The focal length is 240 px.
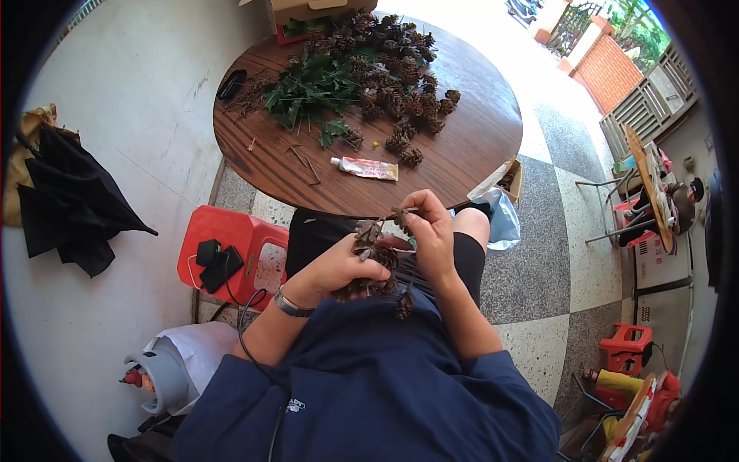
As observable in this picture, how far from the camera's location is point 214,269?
1.892 feet

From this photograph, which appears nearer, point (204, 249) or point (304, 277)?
point (304, 277)

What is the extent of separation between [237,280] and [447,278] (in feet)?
1.92

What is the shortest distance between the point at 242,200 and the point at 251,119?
2.649 ft

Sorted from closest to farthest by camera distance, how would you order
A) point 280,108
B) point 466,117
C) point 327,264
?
1. point 327,264
2. point 280,108
3. point 466,117

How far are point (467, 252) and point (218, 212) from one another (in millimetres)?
748

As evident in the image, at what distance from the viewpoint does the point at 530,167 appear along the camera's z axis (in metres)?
1.27

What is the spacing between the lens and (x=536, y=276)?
1.09 meters

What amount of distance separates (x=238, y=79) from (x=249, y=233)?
17.84 inches

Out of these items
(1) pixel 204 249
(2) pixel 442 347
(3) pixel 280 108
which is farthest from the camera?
(1) pixel 204 249

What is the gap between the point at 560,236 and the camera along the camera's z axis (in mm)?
1141

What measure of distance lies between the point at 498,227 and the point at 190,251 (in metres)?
1.19

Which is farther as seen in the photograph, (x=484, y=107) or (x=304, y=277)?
(x=484, y=107)

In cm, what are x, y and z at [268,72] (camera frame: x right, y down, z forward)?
(-25.4, -42.9, 49.0)

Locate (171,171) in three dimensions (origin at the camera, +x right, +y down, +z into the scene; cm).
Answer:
(-83.5, -26.3, 75.1)

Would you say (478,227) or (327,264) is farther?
(478,227)

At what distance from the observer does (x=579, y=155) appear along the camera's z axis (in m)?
1.31

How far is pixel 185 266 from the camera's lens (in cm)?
60.5

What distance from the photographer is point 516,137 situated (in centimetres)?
46.5

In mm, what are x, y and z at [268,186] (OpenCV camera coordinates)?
(-176, -84, 409)

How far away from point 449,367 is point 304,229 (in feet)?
1.50

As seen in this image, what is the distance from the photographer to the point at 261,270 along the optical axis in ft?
3.50

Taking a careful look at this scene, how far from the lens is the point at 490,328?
13.52 inches
